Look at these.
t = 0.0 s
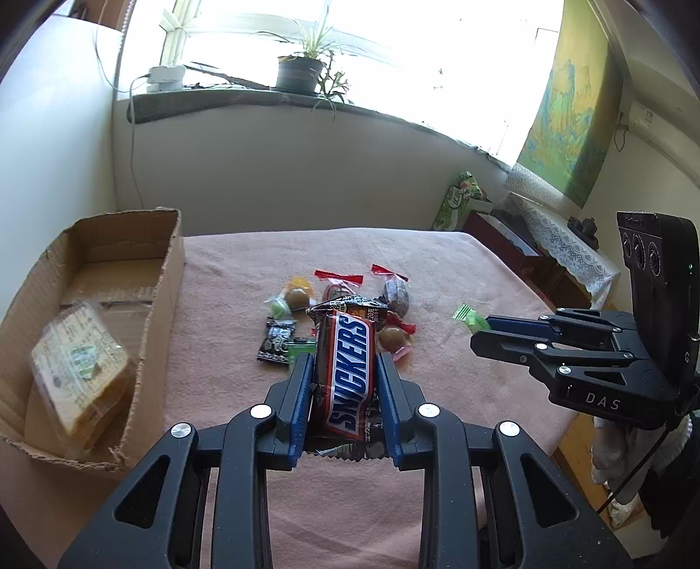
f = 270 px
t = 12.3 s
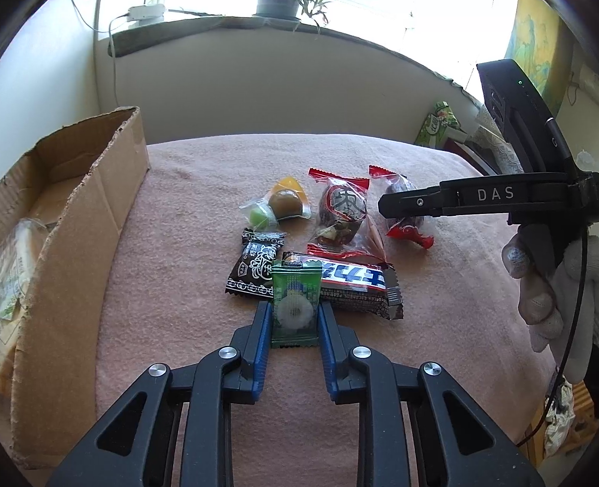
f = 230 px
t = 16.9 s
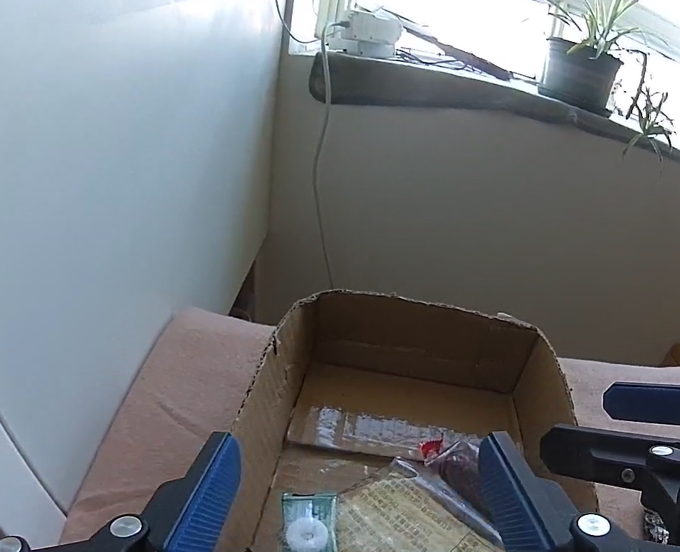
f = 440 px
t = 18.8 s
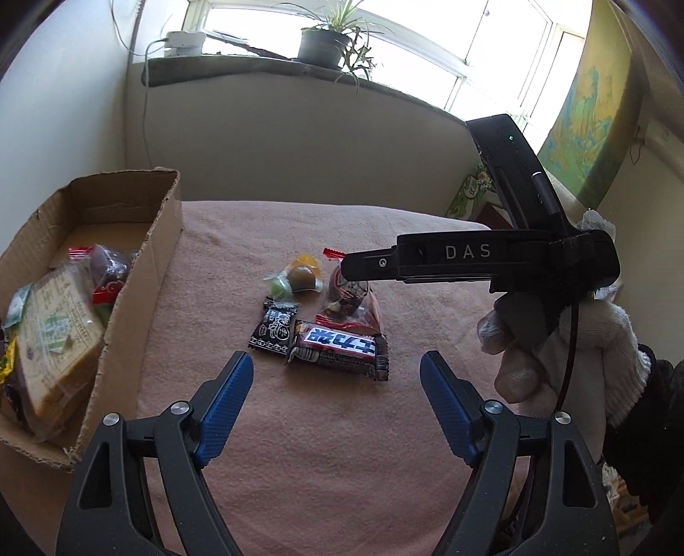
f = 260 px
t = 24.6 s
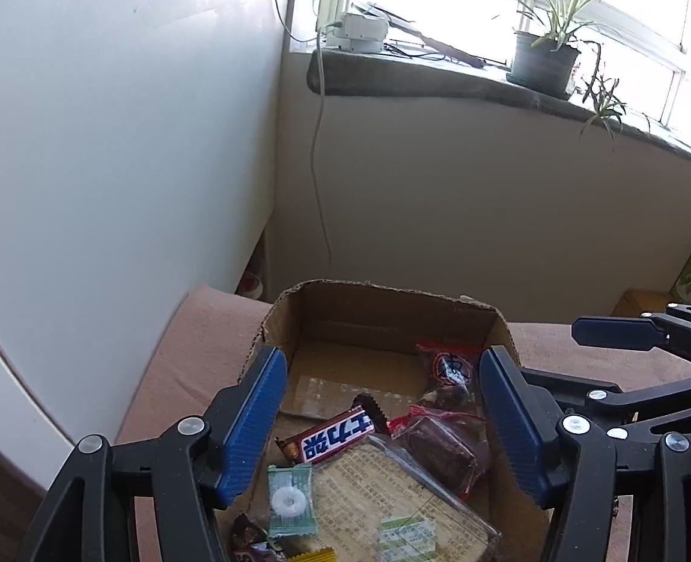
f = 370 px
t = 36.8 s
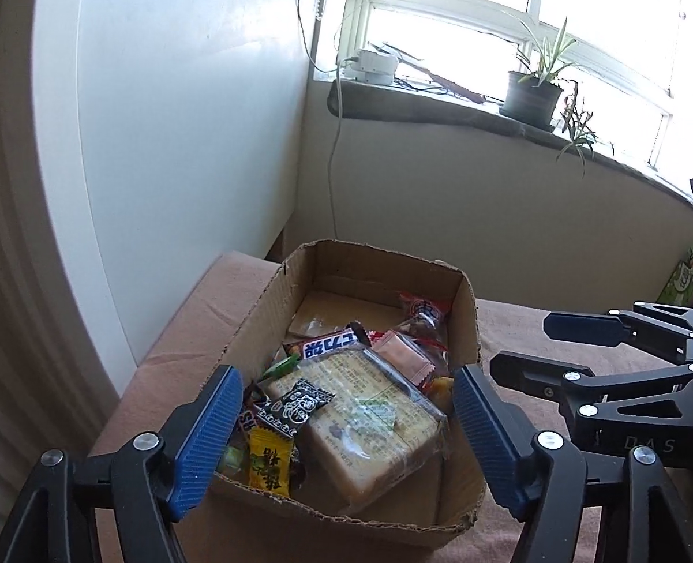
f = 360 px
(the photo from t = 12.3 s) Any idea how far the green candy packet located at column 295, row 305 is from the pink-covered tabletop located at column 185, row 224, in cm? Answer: My estimate is 10.1 cm.
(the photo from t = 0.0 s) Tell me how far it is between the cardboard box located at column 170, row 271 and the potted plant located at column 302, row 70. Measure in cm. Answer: Around 67.0 cm, point to point.
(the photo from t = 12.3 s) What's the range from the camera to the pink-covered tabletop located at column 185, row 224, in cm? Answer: 15.3 cm from the camera.
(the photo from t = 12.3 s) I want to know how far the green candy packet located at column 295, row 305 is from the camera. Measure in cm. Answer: It's about 11.0 cm away.
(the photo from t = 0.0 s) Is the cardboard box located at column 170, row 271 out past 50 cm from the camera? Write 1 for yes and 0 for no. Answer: 0
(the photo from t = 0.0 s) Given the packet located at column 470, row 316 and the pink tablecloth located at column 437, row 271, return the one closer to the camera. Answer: The nearer one is the packet.
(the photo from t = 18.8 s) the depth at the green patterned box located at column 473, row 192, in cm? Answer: 88.9 cm from the camera.
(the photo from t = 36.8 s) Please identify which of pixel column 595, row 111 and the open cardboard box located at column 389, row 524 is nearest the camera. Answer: The open cardboard box located at column 389, row 524 is nearer the lens.
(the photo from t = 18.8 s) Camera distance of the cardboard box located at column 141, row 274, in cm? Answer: It's about 13.5 cm away.
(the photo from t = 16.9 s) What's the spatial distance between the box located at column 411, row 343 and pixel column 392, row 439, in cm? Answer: Somewhere around 7.2 cm.
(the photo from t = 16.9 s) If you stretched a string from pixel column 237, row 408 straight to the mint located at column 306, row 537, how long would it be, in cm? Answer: Estimated: 12.8 cm.
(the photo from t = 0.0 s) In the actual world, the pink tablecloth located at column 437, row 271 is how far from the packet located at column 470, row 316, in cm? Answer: Around 23.5 cm, point to point.
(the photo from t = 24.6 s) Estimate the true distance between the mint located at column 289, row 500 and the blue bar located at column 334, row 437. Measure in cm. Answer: Roughly 5.7 cm in a straight line.
